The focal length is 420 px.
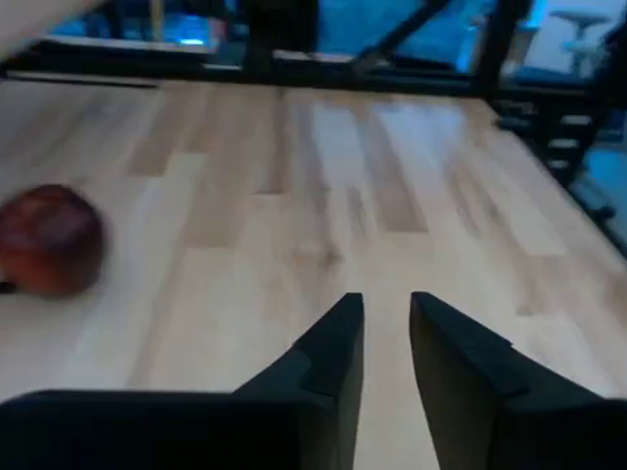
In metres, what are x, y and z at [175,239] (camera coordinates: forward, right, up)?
(0.374, -0.119, -0.004)

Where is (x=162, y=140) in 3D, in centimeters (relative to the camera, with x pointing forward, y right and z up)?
(51.4, -17.9, 11.3)

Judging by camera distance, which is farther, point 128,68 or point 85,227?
point 128,68

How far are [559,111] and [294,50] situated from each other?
1.513 ft

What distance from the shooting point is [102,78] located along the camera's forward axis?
2.152 ft

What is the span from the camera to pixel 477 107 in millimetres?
669

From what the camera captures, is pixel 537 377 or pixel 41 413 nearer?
pixel 41 413

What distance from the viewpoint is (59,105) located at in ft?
1.88

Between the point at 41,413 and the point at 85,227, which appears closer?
the point at 41,413

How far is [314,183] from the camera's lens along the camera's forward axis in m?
0.46

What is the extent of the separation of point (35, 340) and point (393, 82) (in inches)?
23.84

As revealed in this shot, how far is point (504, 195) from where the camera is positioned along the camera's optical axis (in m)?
0.47

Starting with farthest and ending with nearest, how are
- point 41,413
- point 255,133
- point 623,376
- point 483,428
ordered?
point 255,133 → point 623,376 → point 483,428 → point 41,413

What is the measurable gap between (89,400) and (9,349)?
12.05 inches

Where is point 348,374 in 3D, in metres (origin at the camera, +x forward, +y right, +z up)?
(0.068, 0.006, -0.022)

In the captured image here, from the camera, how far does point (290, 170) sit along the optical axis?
0.48 meters

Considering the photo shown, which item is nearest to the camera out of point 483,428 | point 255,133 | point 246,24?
point 483,428

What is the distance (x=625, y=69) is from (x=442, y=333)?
815 mm

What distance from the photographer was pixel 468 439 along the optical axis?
0.208 ft

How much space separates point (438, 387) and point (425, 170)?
1.472 ft

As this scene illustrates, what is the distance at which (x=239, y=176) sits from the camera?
459 mm

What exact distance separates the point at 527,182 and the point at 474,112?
208mm

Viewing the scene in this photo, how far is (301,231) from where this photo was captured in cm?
39.2
